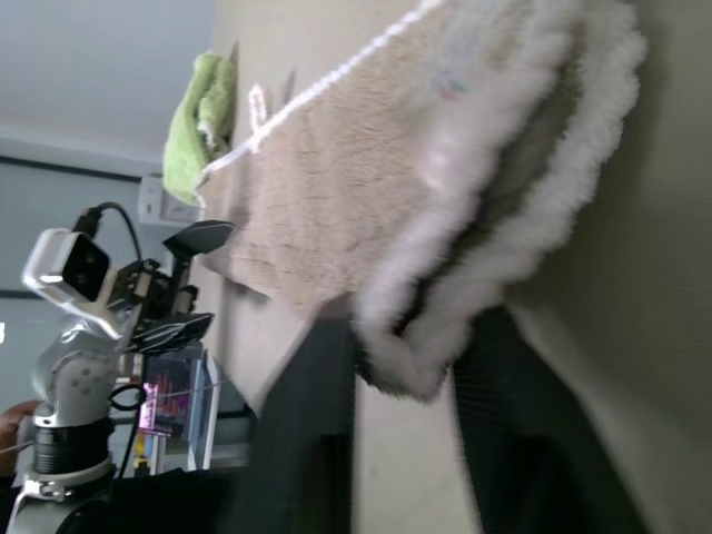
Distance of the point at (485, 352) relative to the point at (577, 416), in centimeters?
That's roughly 1.6 centimeters.
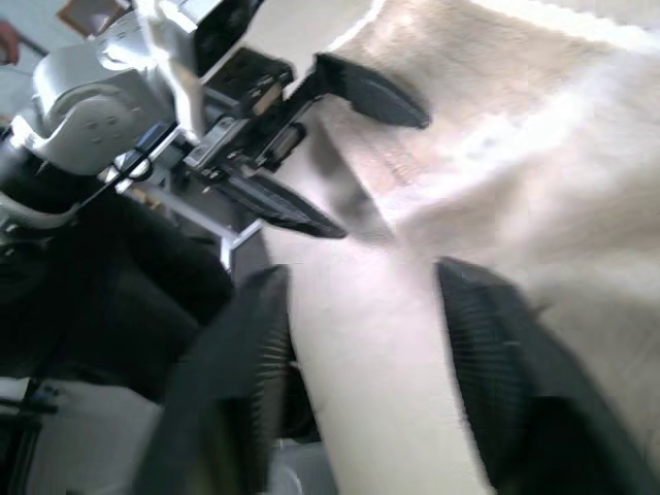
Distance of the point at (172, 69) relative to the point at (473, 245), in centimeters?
That's roughly 15.4 centimeters.
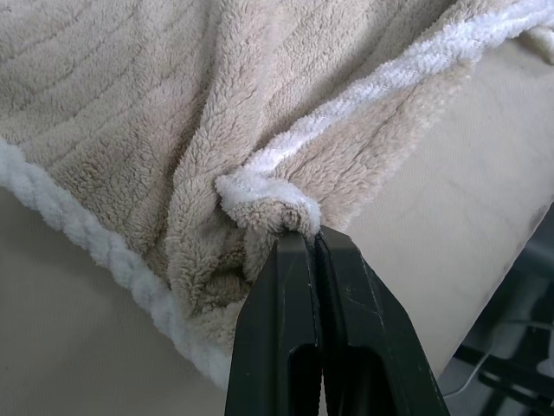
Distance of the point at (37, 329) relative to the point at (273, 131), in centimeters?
That's roughly 9.7 centimeters.
